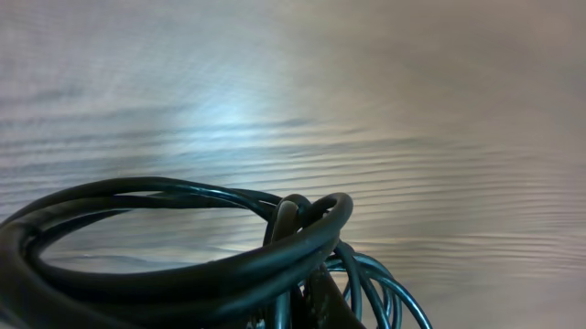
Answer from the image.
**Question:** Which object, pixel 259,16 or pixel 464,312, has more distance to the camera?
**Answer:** Pixel 464,312 is the farther one.

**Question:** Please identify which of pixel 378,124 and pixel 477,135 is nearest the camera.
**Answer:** That would be pixel 378,124.

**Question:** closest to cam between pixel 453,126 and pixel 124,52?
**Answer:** Going with pixel 124,52.

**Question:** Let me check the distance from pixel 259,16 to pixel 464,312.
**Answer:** Straight line: 44.3 cm.

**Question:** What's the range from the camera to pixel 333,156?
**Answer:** The camera is 30.9 cm from pixel 333,156.

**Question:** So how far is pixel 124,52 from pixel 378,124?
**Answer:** roughly 25.2 cm

